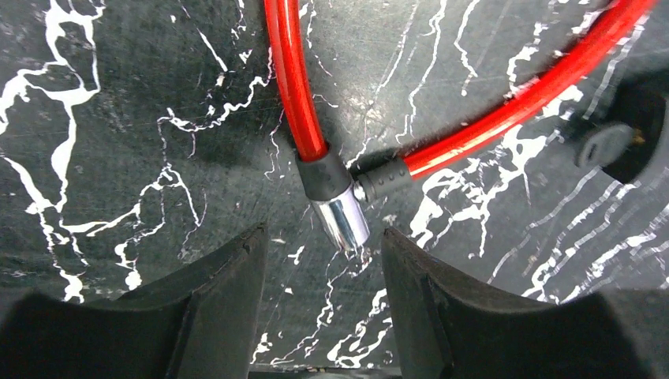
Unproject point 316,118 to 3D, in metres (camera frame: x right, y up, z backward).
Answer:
(-0.005, 0.033, -0.152)

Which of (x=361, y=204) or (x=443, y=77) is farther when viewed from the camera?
(x=361, y=204)

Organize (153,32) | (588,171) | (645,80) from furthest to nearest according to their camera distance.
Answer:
(588,171)
(645,80)
(153,32)

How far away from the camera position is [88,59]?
134 millimetres

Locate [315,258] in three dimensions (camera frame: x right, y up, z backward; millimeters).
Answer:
(-8, -43, -222)

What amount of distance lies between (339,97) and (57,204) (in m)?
0.150

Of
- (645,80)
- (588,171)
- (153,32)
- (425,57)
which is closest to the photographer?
(153,32)

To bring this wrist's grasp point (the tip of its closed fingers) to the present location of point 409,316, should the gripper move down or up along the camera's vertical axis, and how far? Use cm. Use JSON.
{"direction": "down", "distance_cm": 1.8}

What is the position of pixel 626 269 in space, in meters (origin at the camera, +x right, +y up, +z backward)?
(0.259, -0.067, -0.293)

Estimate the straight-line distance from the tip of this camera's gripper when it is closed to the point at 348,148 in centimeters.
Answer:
5.1

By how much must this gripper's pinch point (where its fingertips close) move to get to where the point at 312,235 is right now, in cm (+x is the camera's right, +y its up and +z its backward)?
(-0.8, -0.8, -6.0)

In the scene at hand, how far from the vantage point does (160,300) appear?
7.0 cm

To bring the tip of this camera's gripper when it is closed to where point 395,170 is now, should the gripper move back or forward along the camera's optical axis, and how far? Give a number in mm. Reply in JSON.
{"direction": "forward", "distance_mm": 27}

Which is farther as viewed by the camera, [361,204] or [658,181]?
[658,181]

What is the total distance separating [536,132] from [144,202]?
8.54 inches

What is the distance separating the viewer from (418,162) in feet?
0.589

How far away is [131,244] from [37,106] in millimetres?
83

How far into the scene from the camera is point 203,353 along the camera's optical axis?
0.247 feet

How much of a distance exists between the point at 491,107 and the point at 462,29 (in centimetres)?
4.6

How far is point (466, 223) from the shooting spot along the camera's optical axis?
0.225m

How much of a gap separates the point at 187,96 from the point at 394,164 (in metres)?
0.104

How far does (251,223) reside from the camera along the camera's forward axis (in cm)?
19.6

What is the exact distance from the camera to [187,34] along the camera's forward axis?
0.442 feet

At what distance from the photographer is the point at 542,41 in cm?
16.0

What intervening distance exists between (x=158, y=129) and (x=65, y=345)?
13.3cm

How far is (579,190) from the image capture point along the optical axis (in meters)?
0.225

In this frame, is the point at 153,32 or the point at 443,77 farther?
the point at 443,77
